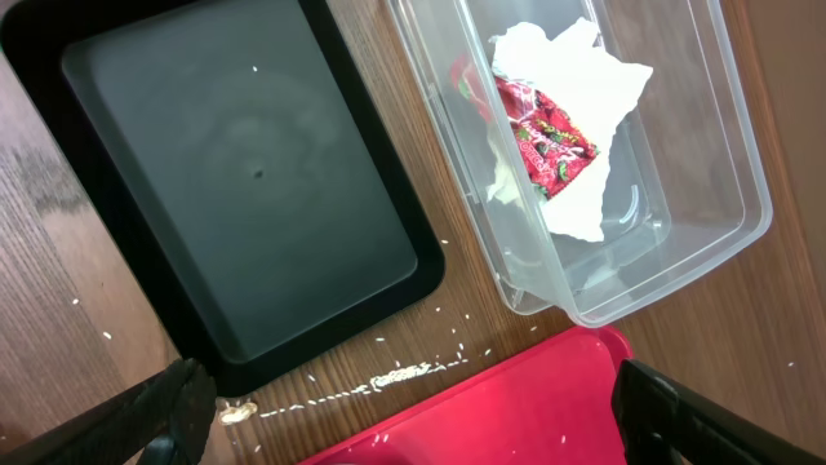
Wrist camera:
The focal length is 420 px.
[request] Nudging the white napkin at (595, 84) so it sits nearer the image's vertical centre line means moving it which way, left or right?
[reply] Left
[request] Pushing it toward the image centre, which direction does the black tray at (276, 240) go: left or right?
[reply] Right
